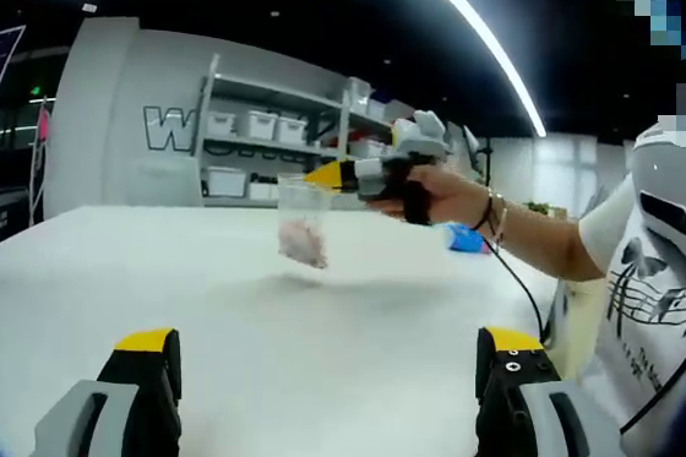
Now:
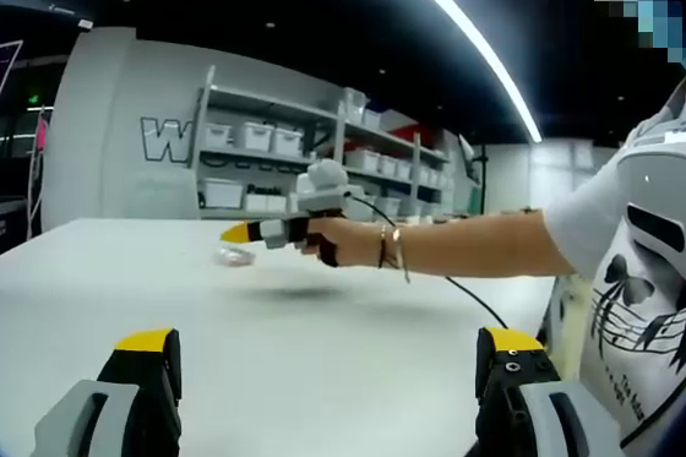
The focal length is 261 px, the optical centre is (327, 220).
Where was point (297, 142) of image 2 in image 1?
[301, 131]
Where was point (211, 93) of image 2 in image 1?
[215, 82]
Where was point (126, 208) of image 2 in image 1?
[129, 196]
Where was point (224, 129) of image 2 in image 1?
[228, 117]
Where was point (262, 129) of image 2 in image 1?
[266, 117]
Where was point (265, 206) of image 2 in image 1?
[268, 195]
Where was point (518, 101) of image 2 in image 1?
[523, 94]
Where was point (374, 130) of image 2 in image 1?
[378, 120]
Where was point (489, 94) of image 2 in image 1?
[494, 87]
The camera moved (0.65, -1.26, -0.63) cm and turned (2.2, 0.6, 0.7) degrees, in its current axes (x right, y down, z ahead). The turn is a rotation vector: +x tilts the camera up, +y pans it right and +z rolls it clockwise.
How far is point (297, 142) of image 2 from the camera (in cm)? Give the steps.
Match in image 1: (301, 131)
Lens distortion: small
Corrected for the turn = (301, 131) rotated by (-2.2, -0.6, -0.7) degrees = (298, 142)
Parallax in x = 298 − 297 = 1 px, too small to triangulate
Estimated depth ≈ 299.5 cm
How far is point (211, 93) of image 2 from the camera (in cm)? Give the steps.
Match in image 1: (215, 82)
Lens distortion: too large to triangulate
Estimated depth ≈ 234.3 cm
